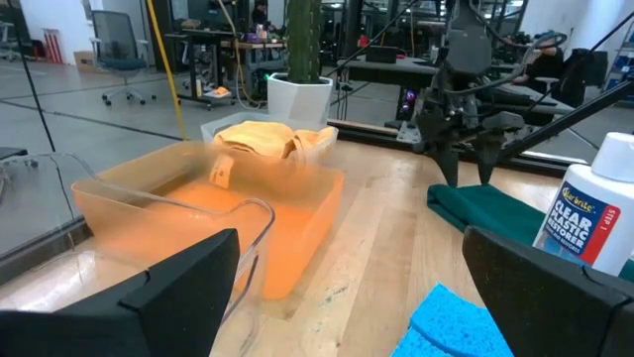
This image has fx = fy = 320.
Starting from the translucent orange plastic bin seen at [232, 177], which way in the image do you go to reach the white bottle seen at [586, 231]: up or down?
down
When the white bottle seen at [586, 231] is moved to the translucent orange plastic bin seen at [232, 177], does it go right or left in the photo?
left
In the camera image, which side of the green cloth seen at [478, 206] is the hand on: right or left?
left
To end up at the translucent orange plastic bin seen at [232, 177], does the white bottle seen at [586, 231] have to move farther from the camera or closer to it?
farther
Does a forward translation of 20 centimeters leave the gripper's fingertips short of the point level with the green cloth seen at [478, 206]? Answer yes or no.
yes
